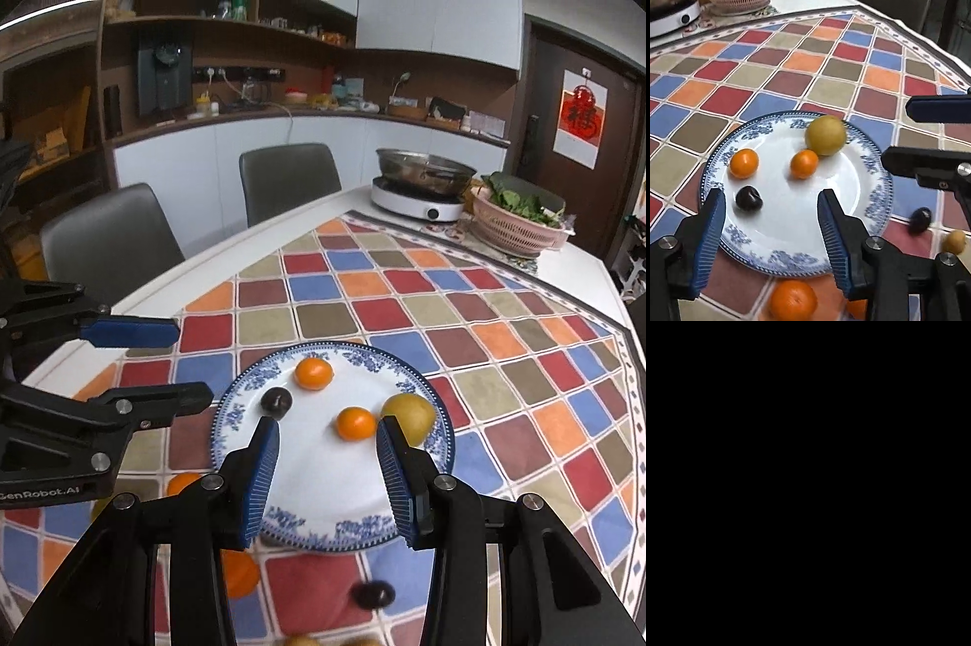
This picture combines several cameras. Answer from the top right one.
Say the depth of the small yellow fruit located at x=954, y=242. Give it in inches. 8.9
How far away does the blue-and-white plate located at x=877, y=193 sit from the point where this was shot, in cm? 27.3
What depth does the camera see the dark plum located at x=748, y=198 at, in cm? 24.8
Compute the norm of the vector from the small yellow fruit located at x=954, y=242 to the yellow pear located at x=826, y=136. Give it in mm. 186
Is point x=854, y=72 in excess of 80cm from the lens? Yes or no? No.
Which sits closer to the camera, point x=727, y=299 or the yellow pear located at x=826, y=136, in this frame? point x=727, y=299
